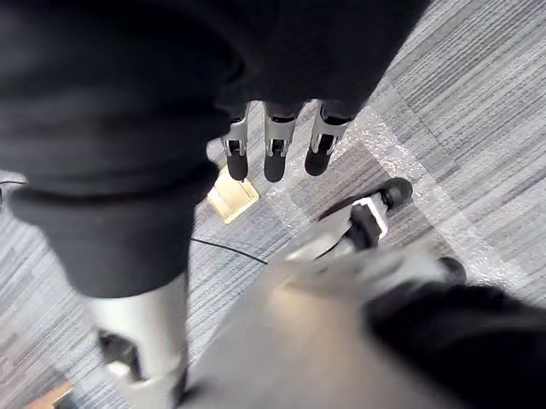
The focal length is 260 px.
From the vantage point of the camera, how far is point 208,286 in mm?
630

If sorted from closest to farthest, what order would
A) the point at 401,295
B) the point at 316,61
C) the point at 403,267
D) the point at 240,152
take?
the point at 316,61 < the point at 401,295 < the point at 403,267 < the point at 240,152

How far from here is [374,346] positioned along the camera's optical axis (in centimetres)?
8.1

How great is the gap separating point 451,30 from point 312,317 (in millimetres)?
650

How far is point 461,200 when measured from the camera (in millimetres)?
506

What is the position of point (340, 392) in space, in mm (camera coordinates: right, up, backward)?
(21, -50, -72)

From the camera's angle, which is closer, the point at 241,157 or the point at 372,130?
the point at 241,157

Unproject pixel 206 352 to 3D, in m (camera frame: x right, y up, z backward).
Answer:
(-0.025, -0.057, -0.106)

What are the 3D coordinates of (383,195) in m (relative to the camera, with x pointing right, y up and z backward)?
(0.223, 0.036, -0.494)

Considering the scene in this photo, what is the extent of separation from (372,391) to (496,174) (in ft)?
1.977

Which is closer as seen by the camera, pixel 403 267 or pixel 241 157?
pixel 403 267

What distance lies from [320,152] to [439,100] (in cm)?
50.1

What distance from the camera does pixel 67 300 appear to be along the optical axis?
0.727 m

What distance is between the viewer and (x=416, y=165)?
518 millimetres

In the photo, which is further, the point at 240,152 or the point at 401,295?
the point at 240,152

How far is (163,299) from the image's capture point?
2.45 inches

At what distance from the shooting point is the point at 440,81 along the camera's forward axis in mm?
500

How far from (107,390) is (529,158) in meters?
1.151

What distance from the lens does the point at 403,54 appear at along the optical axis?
0.512 meters

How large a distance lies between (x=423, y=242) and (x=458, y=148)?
0.195 m

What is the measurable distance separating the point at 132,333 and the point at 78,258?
0.89 inches

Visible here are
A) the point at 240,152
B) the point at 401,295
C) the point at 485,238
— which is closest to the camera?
the point at 401,295

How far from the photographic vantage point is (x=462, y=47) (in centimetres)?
48.8
